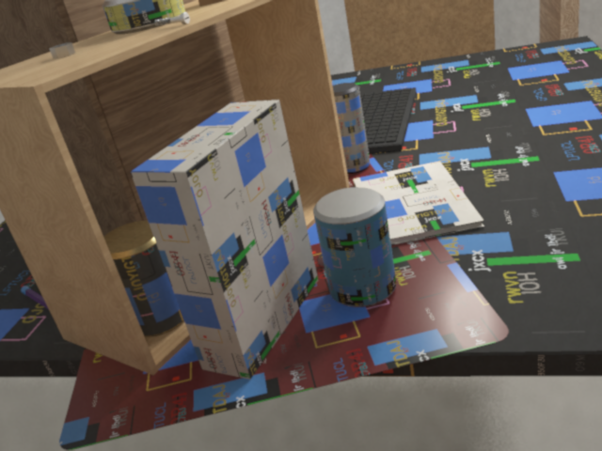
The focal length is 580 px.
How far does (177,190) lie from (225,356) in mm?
179

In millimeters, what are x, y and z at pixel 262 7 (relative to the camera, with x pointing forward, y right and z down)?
(783, -52, -296)

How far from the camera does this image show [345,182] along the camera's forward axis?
858 millimetres

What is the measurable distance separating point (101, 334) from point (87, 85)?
0.972 ft

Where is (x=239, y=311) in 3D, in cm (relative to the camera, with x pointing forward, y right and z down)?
(52.7, -5.6, 7.9)

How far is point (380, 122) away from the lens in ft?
3.457

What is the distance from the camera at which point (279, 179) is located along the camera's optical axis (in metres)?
0.582

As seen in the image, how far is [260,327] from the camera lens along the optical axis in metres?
0.562

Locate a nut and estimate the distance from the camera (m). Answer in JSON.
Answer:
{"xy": [62, 51], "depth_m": 0.550}

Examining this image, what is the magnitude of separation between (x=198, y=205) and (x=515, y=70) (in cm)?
96.2

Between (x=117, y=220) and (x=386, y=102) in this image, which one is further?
(x=386, y=102)

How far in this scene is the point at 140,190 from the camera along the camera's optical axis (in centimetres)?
48.0

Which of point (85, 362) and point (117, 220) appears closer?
point (85, 362)

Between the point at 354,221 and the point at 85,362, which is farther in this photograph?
the point at 85,362

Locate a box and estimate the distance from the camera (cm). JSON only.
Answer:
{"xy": [230, 233], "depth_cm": 50.8}

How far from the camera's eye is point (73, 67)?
1.602 feet

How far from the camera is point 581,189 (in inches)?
29.31

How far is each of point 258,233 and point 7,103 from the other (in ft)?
0.800

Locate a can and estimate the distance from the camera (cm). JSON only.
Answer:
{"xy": [352, 127], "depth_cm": 88.0}

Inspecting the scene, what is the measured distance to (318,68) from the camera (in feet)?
2.573

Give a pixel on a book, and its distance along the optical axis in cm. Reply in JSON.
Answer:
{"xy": [422, 202], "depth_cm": 77.4}
